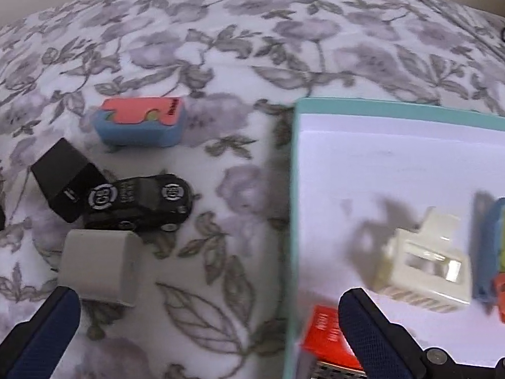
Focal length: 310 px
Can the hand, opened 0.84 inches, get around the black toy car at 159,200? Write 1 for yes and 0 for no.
0
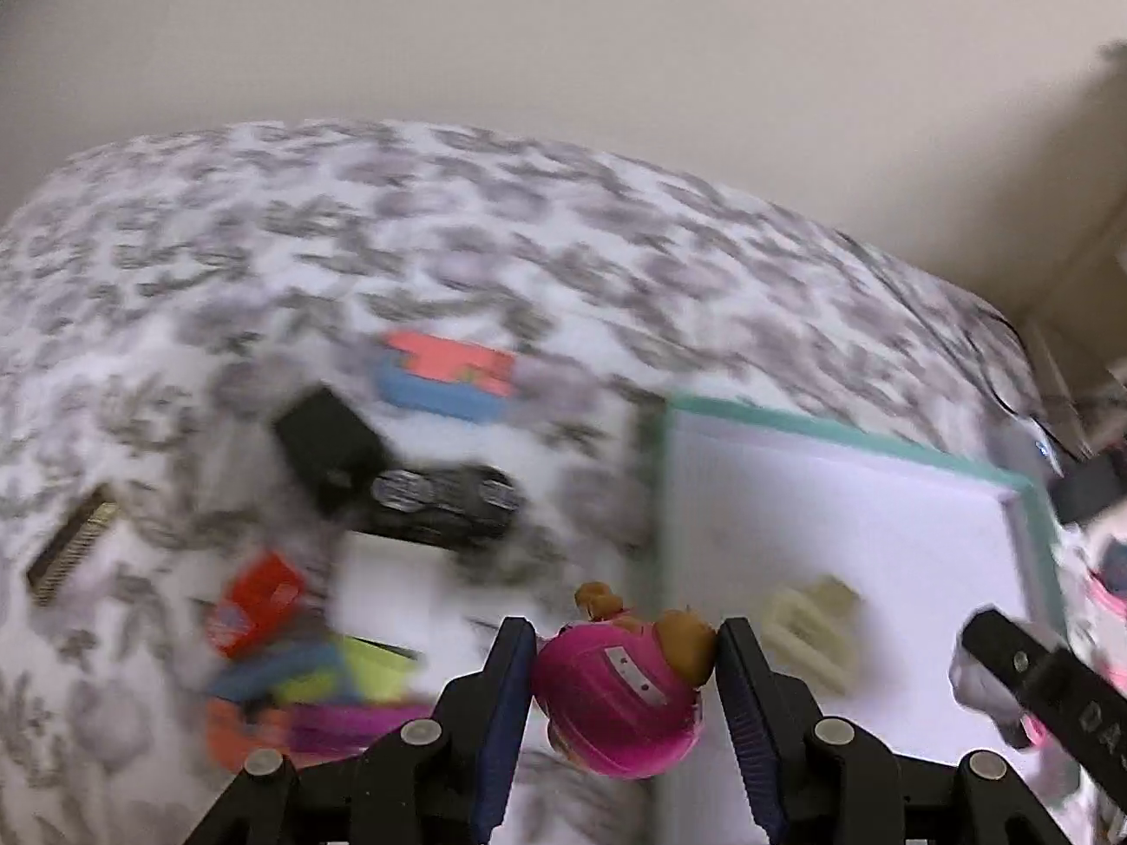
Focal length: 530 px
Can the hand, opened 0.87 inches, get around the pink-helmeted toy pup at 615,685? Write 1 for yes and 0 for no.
0
